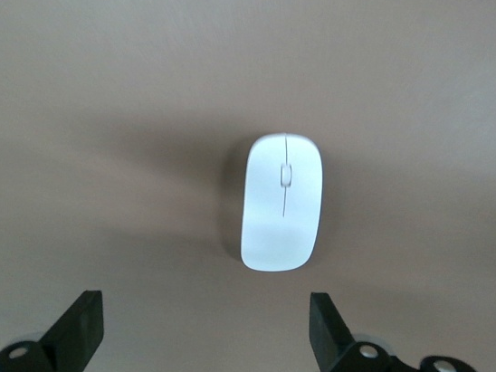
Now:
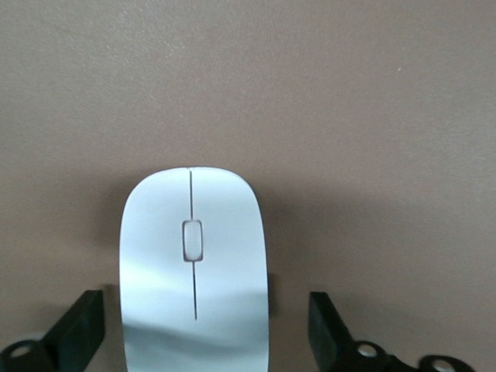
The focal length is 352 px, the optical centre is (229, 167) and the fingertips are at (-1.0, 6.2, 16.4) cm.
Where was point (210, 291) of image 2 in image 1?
[292, 203]
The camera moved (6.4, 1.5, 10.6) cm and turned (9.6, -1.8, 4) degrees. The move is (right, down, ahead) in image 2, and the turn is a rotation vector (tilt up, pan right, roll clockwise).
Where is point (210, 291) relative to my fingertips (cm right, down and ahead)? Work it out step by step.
Match in image 1: (292, 203)
Lens distortion: small
Without the rotation = (292, 203) rotated by (-9.6, 1.8, -4) degrees = (310, 259)
Disparity in x = 310 - 210 = 100 px
Pixels from centre = 310 - 229 = 81 px
Depth = (focal length * move right - pixels from centre * move ahead) / disparity = (352 * 6.4 - 81 * 10.6) / 100 = (2252.8 - 858.6) / 100 = 1394.2 / 100 = 13.9 cm
Right of the camera = (x - centre x) * depth / focal length = (210 - 229) * 13.9 / 352 = -0.8 cm
Down from the camera = (y - centre y) * depth / focal length = (291 - 167) * 13.9 / 352 = 4.9 cm
Offset = (right, down, depth) - fingertips = (-0.8, 4.9, 13.9) - (-1.0, 6.2, 16.4) = (0.2, -1.3, -2.5) cm
Between the fingers? maybe
